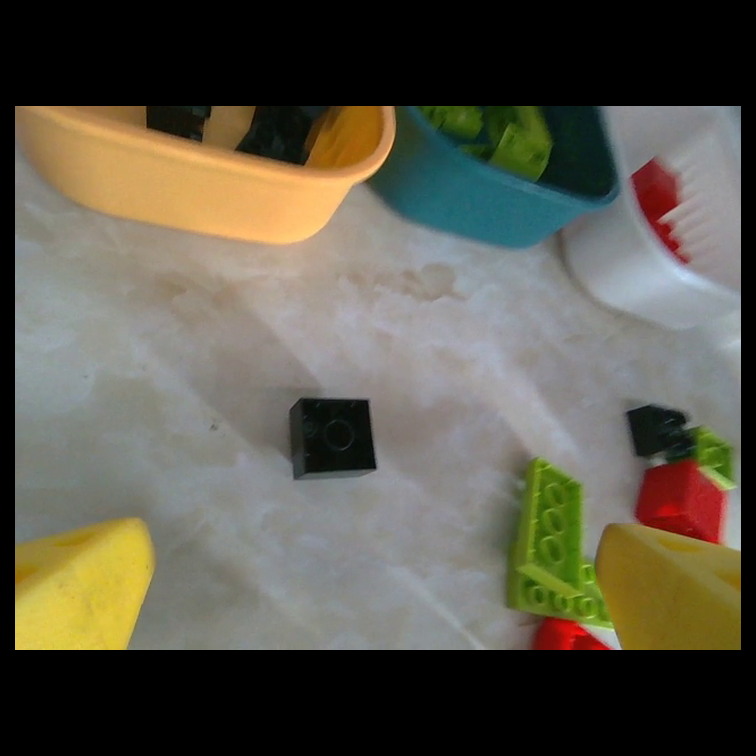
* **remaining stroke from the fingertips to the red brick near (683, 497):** 133 millimeters.
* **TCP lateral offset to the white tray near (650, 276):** 179 millimeters to the right.
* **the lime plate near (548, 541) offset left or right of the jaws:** 86 millimeters to the right.
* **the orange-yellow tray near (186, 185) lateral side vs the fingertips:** Left.
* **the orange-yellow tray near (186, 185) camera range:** 174 millimeters.
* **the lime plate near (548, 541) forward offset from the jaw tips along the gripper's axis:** 93 millimeters.
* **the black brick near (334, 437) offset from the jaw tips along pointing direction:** 89 millimeters.
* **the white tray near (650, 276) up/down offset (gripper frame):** 8 millimeters up.
